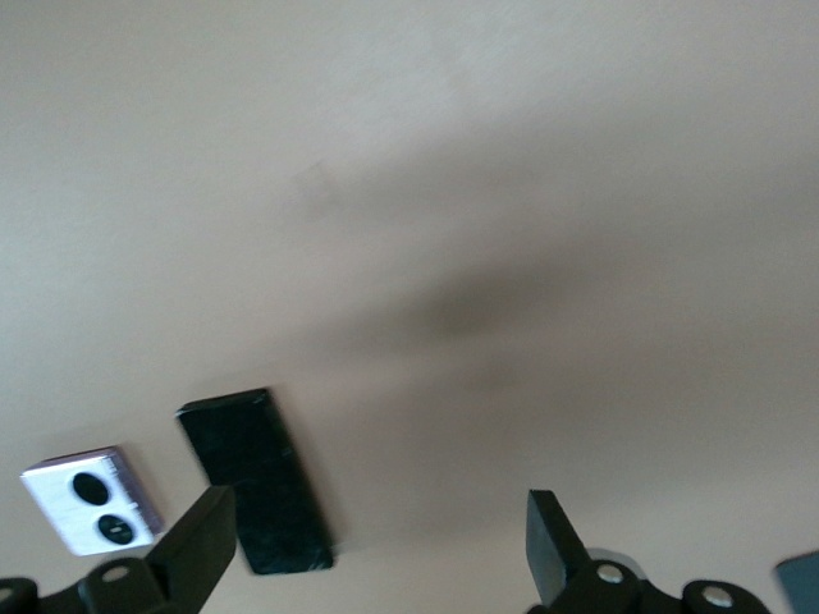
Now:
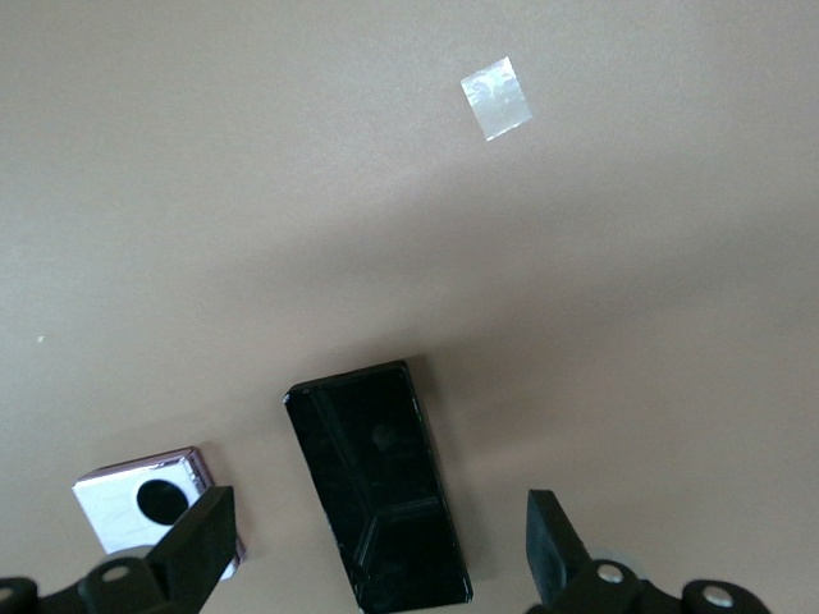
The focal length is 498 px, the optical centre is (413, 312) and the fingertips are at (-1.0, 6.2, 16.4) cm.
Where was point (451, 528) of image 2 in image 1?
[313, 513]
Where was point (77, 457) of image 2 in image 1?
[26, 450]
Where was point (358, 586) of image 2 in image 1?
[250, 555]
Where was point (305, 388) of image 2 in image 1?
[192, 406]
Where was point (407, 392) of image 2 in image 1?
[266, 414]
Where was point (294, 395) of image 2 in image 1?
[185, 412]
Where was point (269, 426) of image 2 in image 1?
[172, 432]
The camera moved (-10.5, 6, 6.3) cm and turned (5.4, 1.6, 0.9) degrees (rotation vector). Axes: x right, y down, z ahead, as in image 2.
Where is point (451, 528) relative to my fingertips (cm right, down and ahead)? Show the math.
In image 1: (313, 513)
Lens distortion: small
Corrected for the turn = (313, 513) rotated by (-5.4, -1.6, -0.9) degrees = (297, 573)
Shift in x = 297 - 451 = -154 px
Pixels from centre = 297 - 413 = -116 px
Depth = (focal length * move right - pixels from centre * move ahead) / shift = (498 * (-10.5) - (-116) * 6.3) / (-154) = (-5229 - (-730.8)) / (-154) = -4498.2 / (-154) = 29.2 cm
Right of the camera = (x - centre x) * depth / focal length = (451 - 413) * 29.2 / 498 = 2.2 cm
Down from the camera = (y - centre y) * depth / focal length = (528 - 312) * 29.2 / 498 = 12.7 cm
From the fingertips = (right, down, depth) - fingertips = (2.2, 12.7, 29.2) - (-1.0, 6.2, 16.4) = (3.2, 6.5, 12.8) cm
Between the fingers? no
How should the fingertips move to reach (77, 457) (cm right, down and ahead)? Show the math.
In image 1: (26, 450)
Lens distortion: small
Corrected for the turn = (26, 450) rotated by (-5.4, -1.6, -0.9) degrees = (-7, 513)
Shift in x = -7 - 77 = -84 px
Pixels from centre = -7 - 413 = -420 px
Depth = (focal length * move right - pixels from centre * move ahead) / shift = (498 * (-10.5) - (-420) * 6.3) / (-84) = (-5229 - (-2646)) / (-84) = -2583 / (-84) = 30.8 cm
Right of the camera ~ -21.1 cm
Down from the camera ~ 9.0 cm
From the fingertips = (right, down, depth) - fingertips = (-21.1, 9.0, 30.8) - (-1.0, 6.2, 16.4) = (-20.1, 2.8, 14.4) cm
Between the fingers? no
